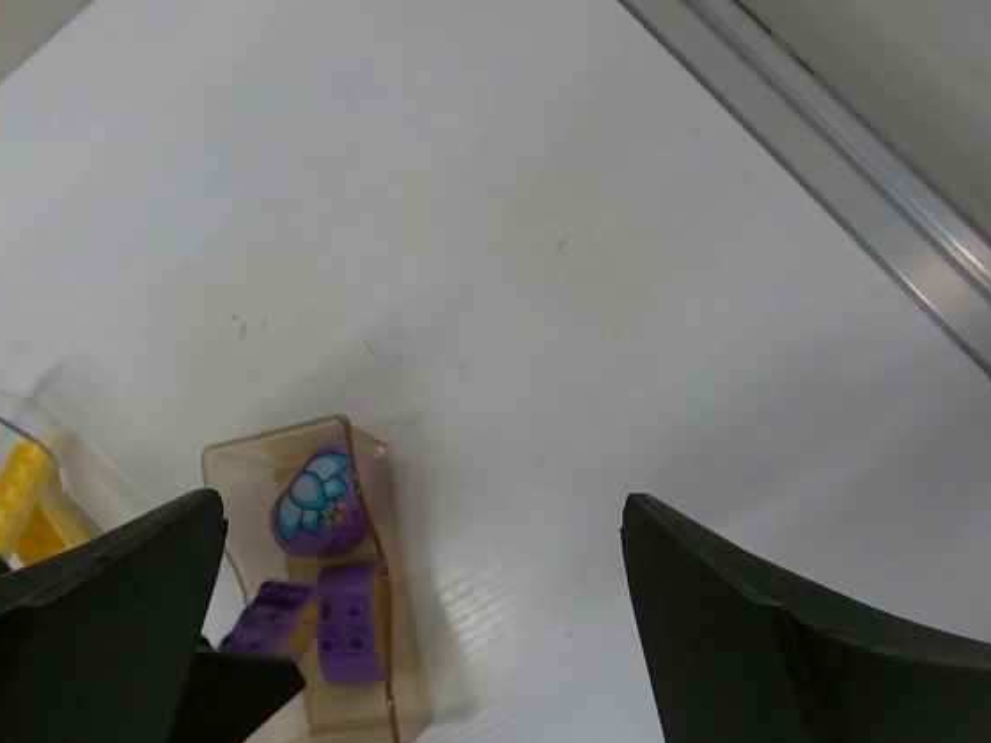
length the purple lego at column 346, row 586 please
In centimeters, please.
5.9 cm
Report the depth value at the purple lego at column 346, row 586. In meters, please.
0.357 m
